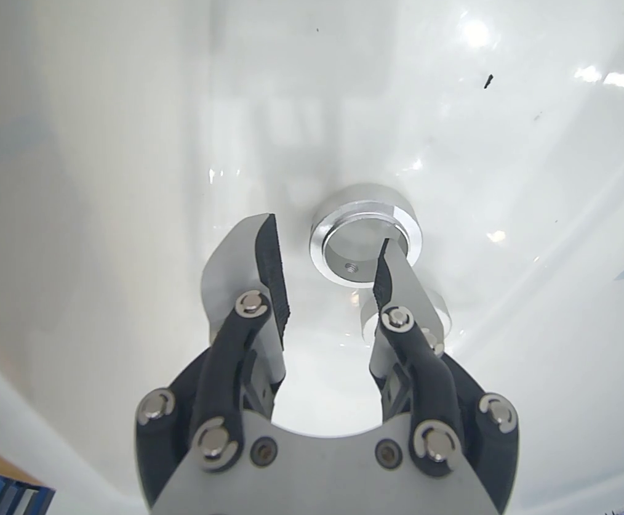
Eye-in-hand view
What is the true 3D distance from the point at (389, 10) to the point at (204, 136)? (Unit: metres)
0.077 m.

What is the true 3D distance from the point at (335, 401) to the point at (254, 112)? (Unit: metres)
0.243 m.

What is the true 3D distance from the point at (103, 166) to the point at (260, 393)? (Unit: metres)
0.111 m.

